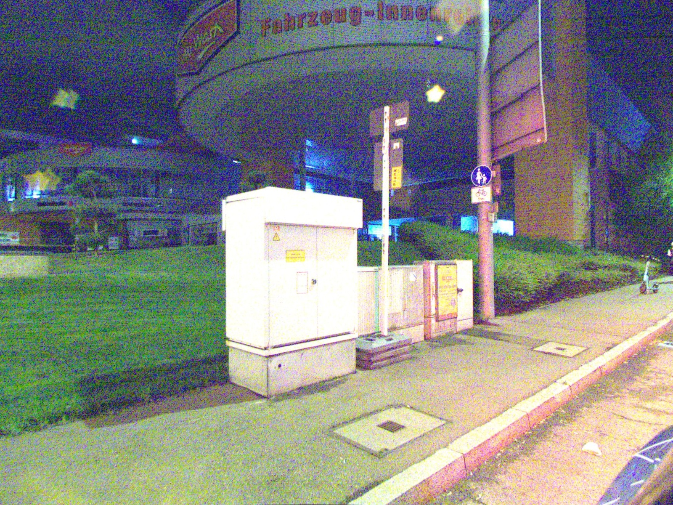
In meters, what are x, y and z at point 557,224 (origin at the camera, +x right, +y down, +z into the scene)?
(12.91, -1.59, 25.21)

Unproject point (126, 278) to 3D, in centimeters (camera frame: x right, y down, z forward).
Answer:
(-389, 47, 754)

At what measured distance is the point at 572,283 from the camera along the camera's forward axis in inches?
582

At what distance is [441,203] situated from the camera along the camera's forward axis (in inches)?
1831

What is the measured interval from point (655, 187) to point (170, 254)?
106 ft

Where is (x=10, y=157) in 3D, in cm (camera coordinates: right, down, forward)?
(-3948, -1104, 4829)

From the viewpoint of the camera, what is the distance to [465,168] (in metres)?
51.7

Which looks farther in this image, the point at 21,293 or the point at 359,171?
the point at 359,171

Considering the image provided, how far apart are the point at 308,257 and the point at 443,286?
331 cm

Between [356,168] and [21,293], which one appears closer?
[21,293]

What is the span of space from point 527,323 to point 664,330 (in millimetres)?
2478

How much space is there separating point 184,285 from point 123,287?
1.13 meters

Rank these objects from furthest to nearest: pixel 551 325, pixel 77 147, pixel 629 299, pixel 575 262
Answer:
pixel 77 147, pixel 575 262, pixel 629 299, pixel 551 325

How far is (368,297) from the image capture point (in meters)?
5.49

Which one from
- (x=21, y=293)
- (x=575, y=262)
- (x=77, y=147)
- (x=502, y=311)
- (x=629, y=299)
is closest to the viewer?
(x=21, y=293)

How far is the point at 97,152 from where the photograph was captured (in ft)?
151

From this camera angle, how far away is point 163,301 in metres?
6.49

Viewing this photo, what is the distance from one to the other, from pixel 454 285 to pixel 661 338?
12.2 ft

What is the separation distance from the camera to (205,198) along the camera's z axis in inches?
2024

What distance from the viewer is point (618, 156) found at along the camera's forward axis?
39.4 m

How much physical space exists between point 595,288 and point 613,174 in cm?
2720

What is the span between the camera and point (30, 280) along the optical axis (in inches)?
239

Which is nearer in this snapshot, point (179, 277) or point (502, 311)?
point (179, 277)
